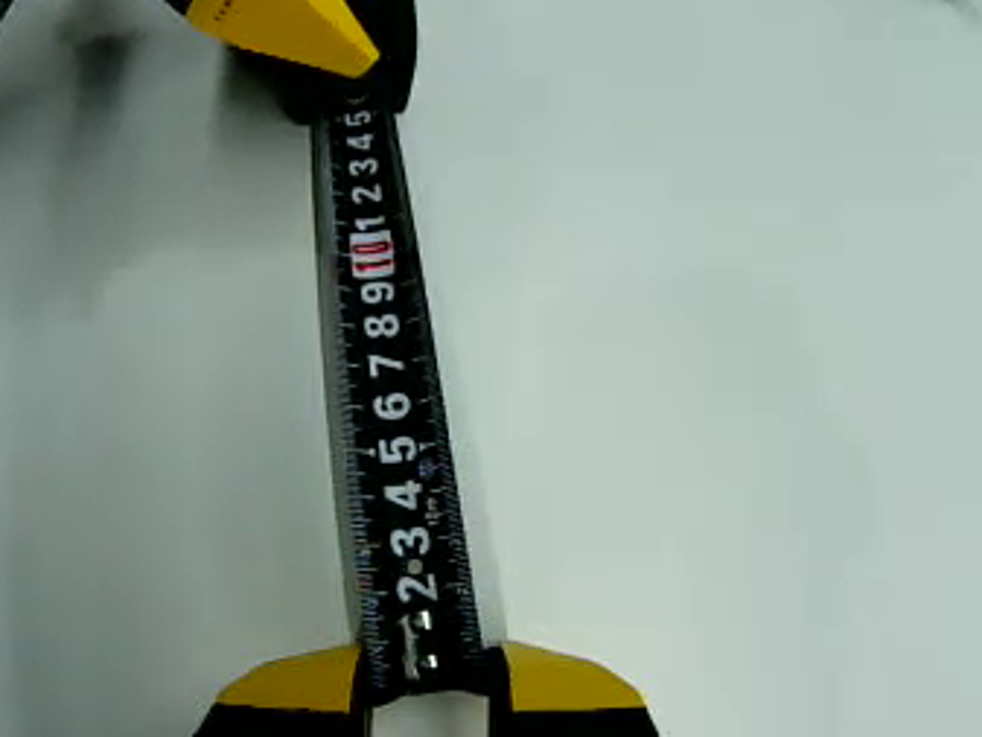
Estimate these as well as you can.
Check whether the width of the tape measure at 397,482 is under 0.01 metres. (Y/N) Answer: N
